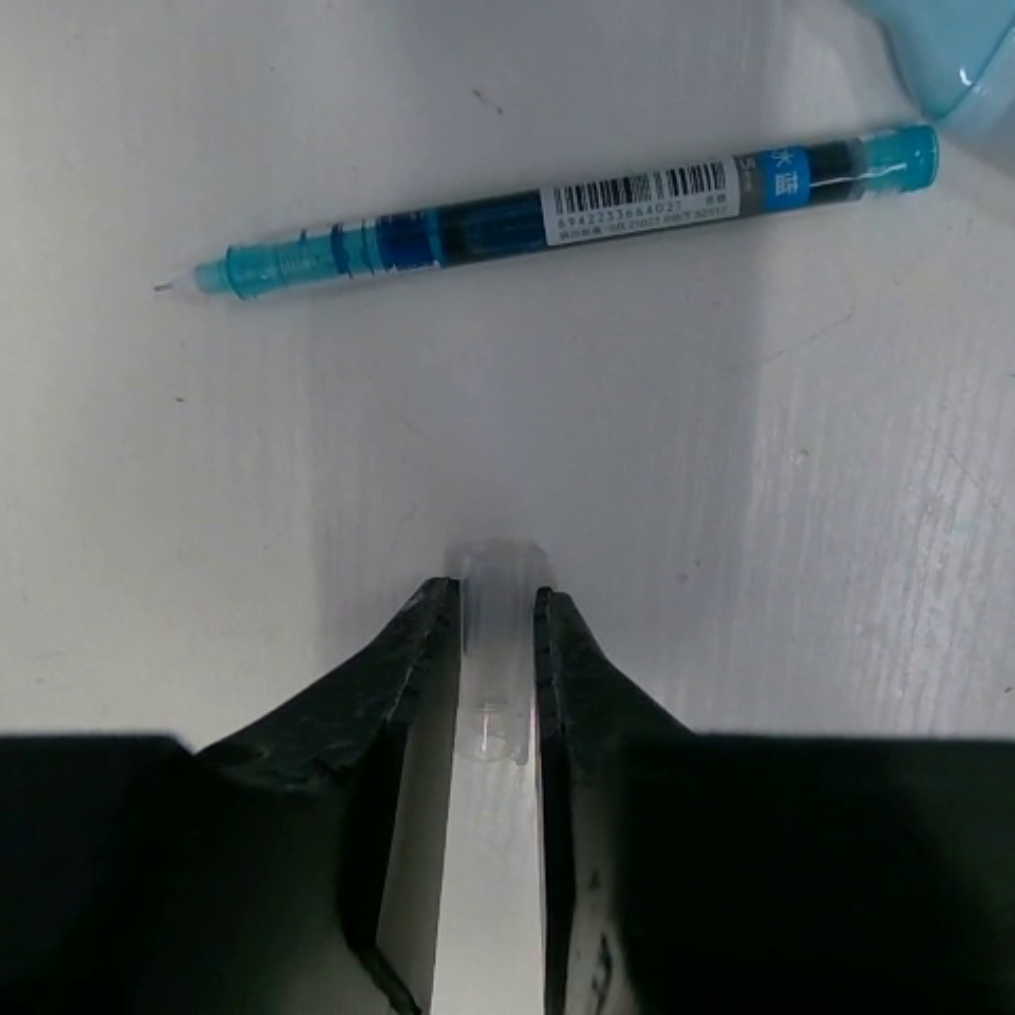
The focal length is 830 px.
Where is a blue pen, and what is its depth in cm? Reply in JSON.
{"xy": [791, 178], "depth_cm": 12.2}
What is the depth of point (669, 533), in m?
0.15
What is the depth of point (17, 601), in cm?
15.4
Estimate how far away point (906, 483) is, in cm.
14.2
